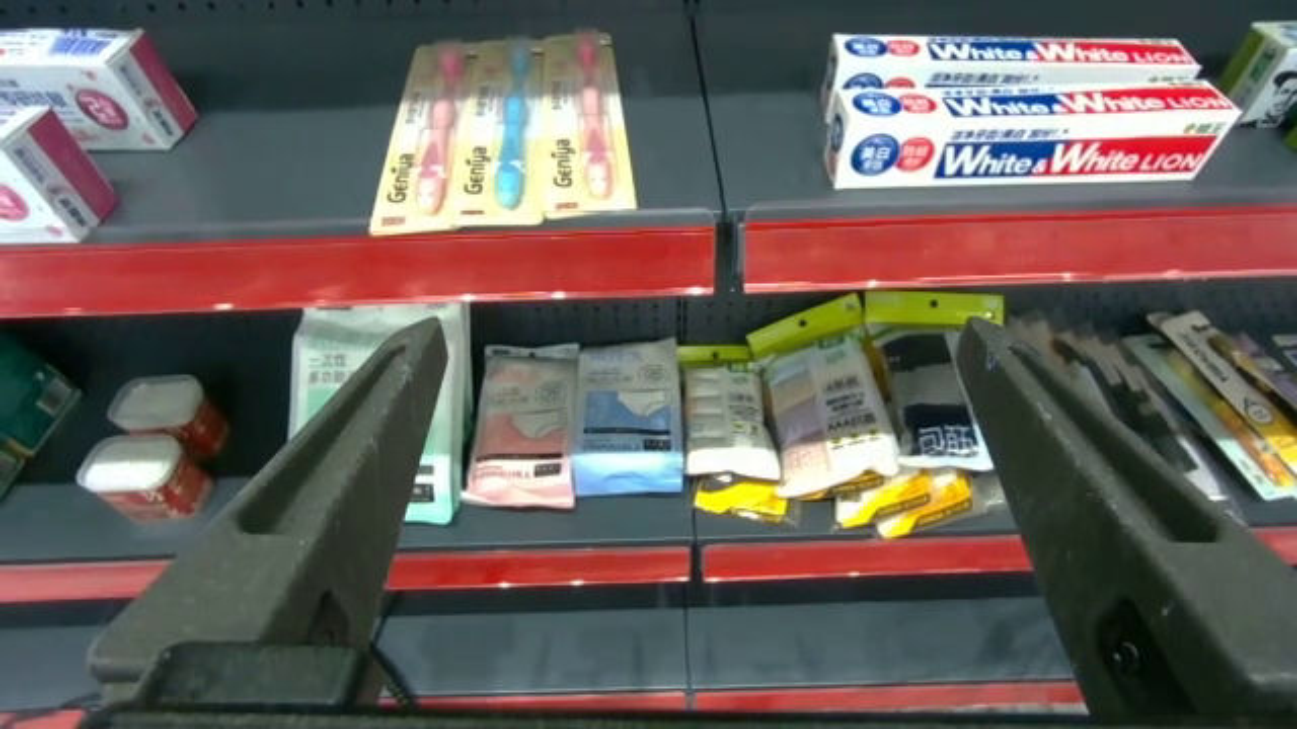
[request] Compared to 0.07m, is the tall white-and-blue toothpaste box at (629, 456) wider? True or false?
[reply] true
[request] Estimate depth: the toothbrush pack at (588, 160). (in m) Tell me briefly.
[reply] The z-distance from the camera to the toothbrush pack at (588, 160) is 0.399m.
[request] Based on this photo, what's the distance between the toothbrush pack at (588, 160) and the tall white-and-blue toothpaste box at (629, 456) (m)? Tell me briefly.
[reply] The toothbrush pack at (588, 160) and the tall white-and-blue toothpaste box at (629, 456) are 0.364m apart.
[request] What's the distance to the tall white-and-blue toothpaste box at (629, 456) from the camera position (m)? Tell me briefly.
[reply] Looking through the camera, the tall white-and-blue toothpaste box at (629, 456) is about 0.691m away.
